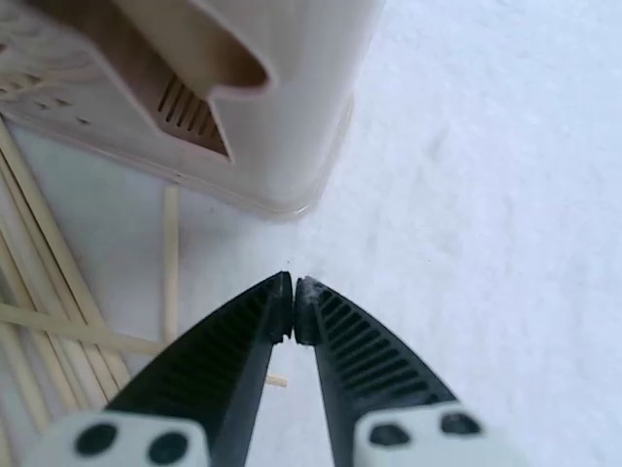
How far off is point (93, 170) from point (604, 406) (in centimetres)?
23.4

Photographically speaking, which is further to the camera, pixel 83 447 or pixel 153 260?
pixel 153 260

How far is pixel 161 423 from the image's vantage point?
0.246 ft

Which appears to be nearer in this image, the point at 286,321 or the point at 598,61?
the point at 286,321

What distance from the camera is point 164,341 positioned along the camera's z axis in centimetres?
17.7

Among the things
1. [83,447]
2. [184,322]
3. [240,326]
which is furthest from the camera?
[184,322]

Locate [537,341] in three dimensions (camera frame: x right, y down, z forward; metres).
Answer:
(0.097, 0.048, 0.185)

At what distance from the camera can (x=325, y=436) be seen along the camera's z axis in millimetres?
175

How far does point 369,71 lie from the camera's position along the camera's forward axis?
20.1 centimetres

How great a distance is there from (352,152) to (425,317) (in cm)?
7.7

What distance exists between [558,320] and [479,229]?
0.050 m

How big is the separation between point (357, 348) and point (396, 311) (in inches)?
3.42

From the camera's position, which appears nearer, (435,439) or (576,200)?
(435,439)

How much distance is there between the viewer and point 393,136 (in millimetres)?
197

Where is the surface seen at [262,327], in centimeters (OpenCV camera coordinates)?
(-1.1, 2.5, 11.0)

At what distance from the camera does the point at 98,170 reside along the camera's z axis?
187mm

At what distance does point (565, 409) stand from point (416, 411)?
0.461 ft

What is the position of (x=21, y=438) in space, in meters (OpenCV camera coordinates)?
(-0.108, 0.080, 0.167)

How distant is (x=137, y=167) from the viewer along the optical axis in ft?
0.614

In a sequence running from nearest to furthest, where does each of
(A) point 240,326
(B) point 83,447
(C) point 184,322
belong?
(B) point 83,447
(A) point 240,326
(C) point 184,322

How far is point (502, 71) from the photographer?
0.672 feet

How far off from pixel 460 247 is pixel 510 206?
0.097 feet

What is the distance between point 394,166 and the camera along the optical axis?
19.4 cm
